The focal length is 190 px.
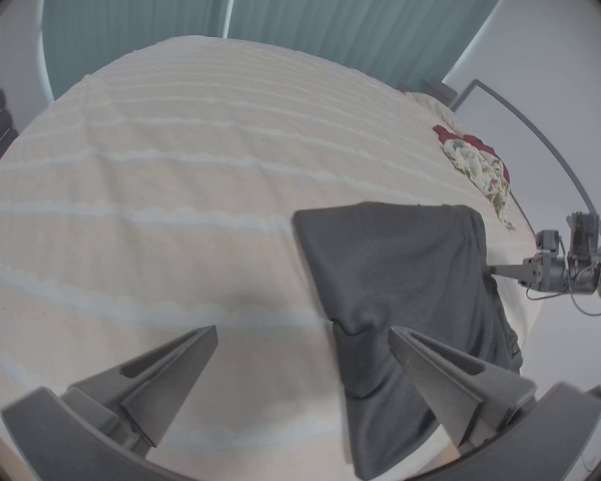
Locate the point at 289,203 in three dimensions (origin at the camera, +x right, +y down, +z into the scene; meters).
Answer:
(-0.010, -0.035, 0.176)

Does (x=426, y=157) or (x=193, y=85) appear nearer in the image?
(x=193, y=85)

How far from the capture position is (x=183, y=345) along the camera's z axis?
0.222ft

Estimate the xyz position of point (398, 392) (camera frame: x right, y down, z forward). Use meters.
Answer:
(0.071, 0.110, 0.102)

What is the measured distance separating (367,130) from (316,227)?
312 mm

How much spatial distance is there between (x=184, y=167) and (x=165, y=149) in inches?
1.67

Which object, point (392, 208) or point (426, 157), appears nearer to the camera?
point (392, 208)

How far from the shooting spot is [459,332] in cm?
13.7

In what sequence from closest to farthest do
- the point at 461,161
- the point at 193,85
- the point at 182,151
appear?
the point at 182,151, the point at 193,85, the point at 461,161

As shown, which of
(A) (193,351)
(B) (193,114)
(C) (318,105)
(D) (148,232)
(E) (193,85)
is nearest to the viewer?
(A) (193,351)

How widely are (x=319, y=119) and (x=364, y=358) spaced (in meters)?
0.35

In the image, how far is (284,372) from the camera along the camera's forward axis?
0.11 metres

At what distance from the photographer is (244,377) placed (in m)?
0.10

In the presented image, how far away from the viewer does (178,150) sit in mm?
168

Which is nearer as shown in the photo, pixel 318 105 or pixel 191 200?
pixel 191 200

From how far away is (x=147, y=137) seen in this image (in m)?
0.16

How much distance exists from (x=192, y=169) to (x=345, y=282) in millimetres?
173

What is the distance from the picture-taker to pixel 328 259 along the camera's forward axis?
0.13 meters

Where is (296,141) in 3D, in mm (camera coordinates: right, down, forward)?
(-5, -134, 235)

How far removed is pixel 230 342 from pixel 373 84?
1135mm

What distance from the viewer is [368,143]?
1.001 ft

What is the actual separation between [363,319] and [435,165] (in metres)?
0.46

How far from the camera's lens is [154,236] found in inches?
4.79
